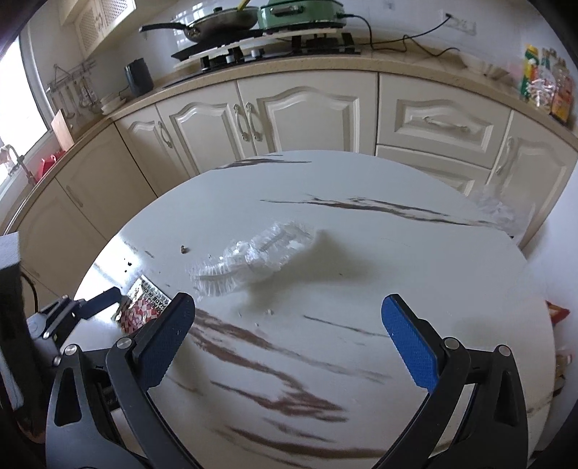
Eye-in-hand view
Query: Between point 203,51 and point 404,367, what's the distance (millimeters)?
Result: They're about 970 mm apart.
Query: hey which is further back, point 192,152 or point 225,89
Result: I think point 192,152.
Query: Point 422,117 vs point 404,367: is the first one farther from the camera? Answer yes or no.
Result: yes
